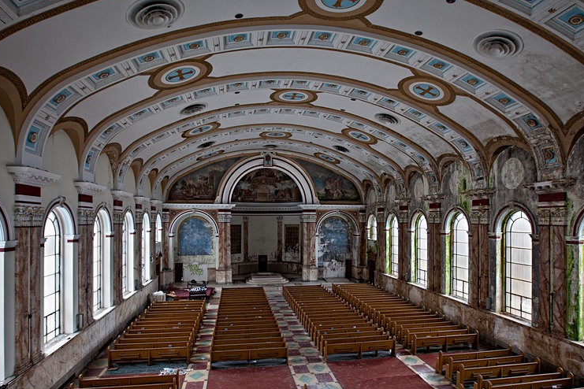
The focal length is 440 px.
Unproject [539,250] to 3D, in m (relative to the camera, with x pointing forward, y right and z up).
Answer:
(14.13, 8.19, -1.84)

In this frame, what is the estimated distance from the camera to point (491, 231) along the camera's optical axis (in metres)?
16.9

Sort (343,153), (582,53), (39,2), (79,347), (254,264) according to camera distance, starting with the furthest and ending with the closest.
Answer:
1. (254,264)
2. (343,153)
3. (79,347)
4. (582,53)
5. (39,2)

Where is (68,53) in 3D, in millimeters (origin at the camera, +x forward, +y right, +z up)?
(10447, -5117, 3234)

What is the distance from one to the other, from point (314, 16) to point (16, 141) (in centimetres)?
808

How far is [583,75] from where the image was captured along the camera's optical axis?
10754 mm

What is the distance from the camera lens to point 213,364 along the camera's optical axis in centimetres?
1487

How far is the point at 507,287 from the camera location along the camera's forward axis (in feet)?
53.8

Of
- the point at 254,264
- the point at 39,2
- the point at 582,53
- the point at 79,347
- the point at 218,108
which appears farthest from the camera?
the point at 254,264

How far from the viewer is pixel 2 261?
10.5 m

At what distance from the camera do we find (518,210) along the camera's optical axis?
15.6m

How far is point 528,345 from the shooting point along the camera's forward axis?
14.3m

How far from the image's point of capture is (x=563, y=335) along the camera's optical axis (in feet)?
42.2

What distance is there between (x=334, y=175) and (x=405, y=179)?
9.47m

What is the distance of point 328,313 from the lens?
19.8 metres

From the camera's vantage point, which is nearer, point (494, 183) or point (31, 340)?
point (31, 340)

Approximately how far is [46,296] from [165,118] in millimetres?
8267

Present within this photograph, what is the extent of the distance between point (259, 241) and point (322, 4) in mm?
28369

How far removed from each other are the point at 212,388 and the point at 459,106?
12.4 m

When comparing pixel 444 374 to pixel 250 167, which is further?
pixel 250 167

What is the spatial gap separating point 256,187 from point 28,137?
24618mm

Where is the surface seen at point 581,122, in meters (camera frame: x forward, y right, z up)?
(12.35, 8.26, 2.05)
